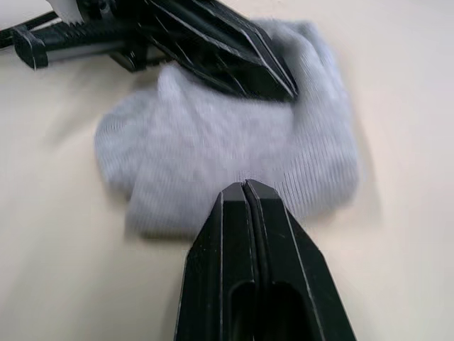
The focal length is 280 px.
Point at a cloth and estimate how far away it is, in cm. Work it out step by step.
Position in the image: (180, 140)
Edges: (110, 185), (347, 96)
Size in the image = sqrt((347 - 110)^2 + (185 - 96)^2) = 253 px
Real size: about 10.4 cm
Depth = focal length * real size / size in the image = 280 * 10.4 / 253 = 11.5 cm
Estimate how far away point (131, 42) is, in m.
0.140
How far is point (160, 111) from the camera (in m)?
0.112
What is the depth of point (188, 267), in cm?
6.1
